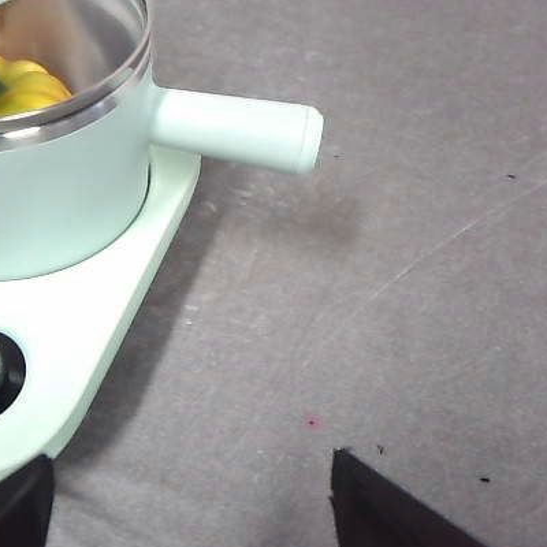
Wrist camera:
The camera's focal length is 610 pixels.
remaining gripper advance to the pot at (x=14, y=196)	0.159 m
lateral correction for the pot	left
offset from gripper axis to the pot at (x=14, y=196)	left 0.075 m / up 0.028 m
